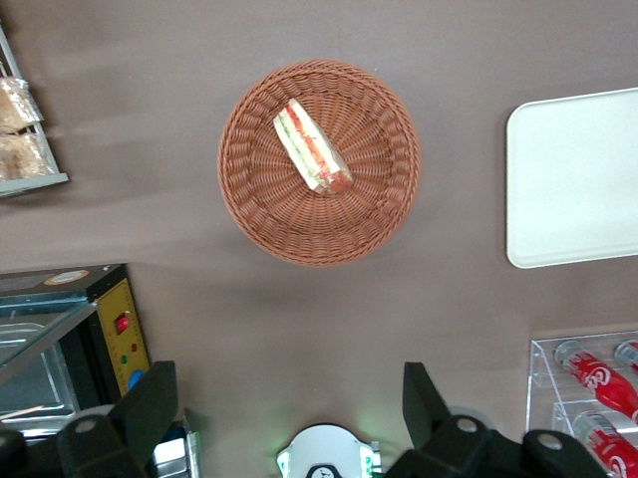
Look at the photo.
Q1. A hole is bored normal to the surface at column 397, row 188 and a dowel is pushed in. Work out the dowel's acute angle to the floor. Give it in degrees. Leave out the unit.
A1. 34

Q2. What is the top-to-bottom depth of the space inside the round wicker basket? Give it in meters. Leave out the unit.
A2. 0.046

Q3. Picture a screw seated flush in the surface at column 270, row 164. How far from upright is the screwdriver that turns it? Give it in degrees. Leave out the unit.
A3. 1

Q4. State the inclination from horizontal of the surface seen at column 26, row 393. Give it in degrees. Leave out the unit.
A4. 3

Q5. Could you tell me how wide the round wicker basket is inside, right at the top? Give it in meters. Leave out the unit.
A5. 0.274

